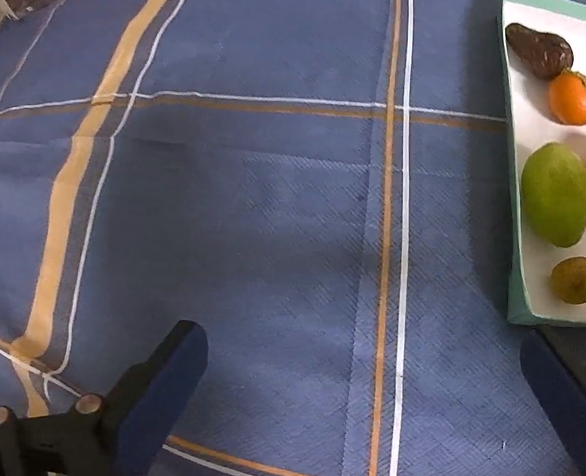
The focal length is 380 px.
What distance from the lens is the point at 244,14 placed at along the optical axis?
0.260 m

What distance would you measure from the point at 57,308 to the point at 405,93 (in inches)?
10.47

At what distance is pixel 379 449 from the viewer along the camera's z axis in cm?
15.6

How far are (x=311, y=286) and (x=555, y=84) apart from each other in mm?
184

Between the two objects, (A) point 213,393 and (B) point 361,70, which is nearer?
(A) point 213,393

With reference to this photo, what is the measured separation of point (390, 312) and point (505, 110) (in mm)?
143

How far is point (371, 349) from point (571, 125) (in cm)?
18.3

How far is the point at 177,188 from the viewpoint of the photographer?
0.221 metres

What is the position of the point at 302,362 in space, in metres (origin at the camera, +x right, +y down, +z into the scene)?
(0.003, 0.061, 0.177)

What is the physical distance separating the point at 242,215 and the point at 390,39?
155 millimetres

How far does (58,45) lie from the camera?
1.037 ft

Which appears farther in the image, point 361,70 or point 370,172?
point 361,70

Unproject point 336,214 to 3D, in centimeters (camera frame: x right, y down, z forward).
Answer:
(2.3, -1.2, 19.7)

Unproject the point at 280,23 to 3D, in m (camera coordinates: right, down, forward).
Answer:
(-0.015, -0.158, 0.249)

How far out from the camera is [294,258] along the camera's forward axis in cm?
19.4

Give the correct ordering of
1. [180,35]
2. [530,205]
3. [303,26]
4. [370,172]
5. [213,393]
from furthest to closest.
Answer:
[180,35], [303,26], [370,172], [213,393], [530,205]

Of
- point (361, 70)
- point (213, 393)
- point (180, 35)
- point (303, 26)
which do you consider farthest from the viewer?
point (180, 35)

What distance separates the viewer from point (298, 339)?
0.593ft

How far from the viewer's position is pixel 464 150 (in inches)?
7.62

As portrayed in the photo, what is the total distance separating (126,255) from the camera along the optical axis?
8.46 inches

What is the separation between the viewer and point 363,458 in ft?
0.513

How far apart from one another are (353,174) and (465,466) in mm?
164

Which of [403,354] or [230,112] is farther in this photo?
[230,112]
